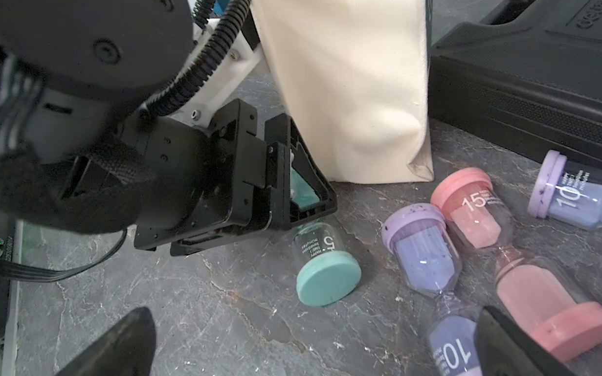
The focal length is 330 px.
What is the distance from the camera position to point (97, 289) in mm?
315

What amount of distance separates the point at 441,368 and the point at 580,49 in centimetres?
22.8

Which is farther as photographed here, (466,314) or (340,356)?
(340,356)

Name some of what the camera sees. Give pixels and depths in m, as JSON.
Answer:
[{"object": "teal-capped hourglass", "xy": [326, 268], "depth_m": 0.210}]

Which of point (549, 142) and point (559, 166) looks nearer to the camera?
point (559, 166)

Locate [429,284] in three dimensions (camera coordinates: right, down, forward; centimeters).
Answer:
(7.6, 5.2, 19.9)

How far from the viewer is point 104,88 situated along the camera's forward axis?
0.280 feet

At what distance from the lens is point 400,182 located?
0.28 meters

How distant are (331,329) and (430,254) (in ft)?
0.27

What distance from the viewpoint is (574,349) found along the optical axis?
16.6cm

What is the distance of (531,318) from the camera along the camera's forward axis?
16.8cm

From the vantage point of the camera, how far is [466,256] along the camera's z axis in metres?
0.23

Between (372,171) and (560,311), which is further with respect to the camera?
(372,171)

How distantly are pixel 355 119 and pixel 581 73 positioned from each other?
0.16 metres

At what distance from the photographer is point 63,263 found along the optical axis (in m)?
0.35

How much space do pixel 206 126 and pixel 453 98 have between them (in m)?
0.21

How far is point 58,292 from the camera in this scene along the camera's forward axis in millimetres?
328

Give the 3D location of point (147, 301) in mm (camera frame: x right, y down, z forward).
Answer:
(-125, 85, 290)
